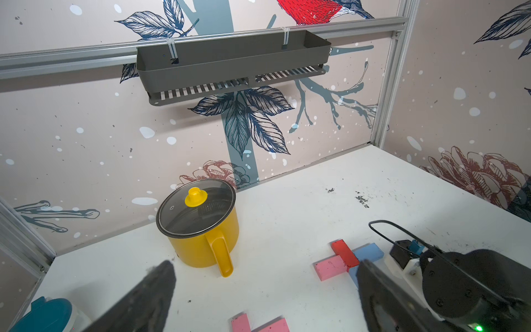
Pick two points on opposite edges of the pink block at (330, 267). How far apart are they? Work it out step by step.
Real size ≈ 6.4 cm
Edge pixels: (316, 273), (344, 262)
Apparent size = √((344 − 316)² + (273 − 262)²) = 30 px
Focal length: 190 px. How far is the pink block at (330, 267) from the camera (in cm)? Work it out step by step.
Depth = focal length × real size / apparent size = 190 × 6.4 / 30 = 40.5 cm
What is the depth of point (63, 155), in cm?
44.3
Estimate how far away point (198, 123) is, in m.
0.54
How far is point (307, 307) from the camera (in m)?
0.35
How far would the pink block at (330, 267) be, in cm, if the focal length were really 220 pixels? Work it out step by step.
Depth = focal length × real size / apparent size = 220 × 6.4 / 30 = 46.9 cm
